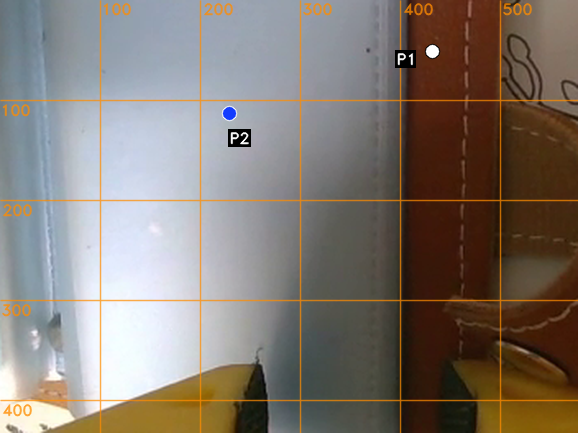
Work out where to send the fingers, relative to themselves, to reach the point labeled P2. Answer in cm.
left 1.8 cm, then up 3.8 cm, then forward 1.4 cm
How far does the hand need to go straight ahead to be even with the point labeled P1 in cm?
roughly 1.0 cm
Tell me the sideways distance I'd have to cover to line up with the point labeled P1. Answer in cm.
right 1.0 cm
